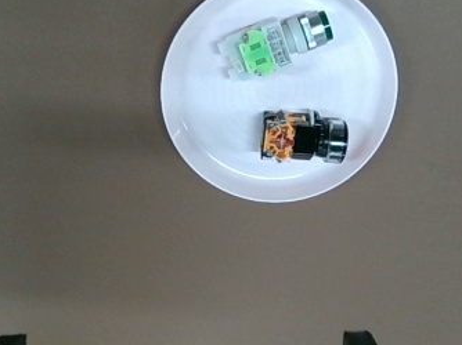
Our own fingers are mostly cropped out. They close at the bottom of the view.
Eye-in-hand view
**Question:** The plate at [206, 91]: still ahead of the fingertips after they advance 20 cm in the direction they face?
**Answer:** yes

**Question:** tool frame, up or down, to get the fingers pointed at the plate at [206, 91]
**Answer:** up

